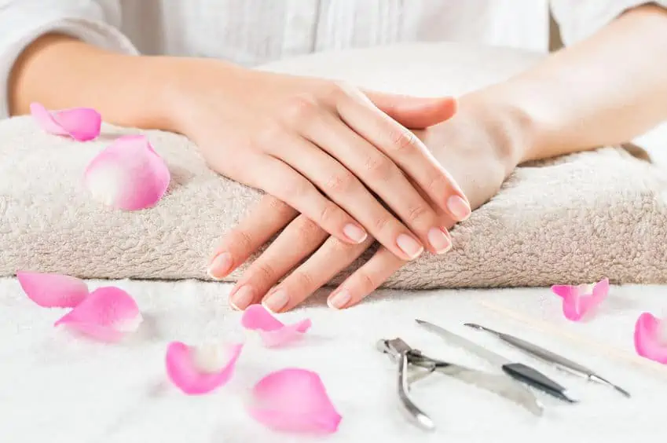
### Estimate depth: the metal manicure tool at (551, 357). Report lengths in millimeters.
612

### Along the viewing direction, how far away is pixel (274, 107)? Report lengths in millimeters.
813

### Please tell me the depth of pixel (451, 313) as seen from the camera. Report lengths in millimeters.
698

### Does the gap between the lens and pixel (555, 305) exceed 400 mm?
Yep

